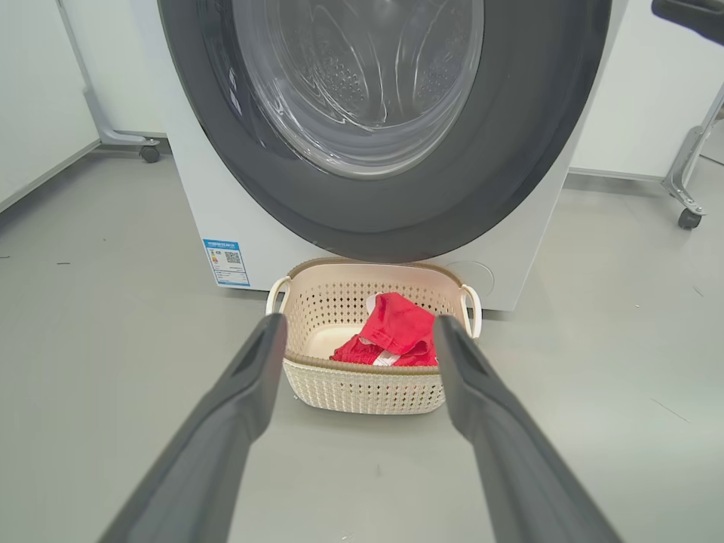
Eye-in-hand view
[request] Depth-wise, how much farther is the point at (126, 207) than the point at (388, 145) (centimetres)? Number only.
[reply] 37.7
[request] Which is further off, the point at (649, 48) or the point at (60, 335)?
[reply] point at (649, 48)
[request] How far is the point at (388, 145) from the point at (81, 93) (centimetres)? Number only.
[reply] 107.5
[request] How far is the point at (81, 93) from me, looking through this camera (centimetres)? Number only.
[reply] 106.6
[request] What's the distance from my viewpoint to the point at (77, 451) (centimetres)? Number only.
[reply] 42.4
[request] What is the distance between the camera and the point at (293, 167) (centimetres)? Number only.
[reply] 50.1
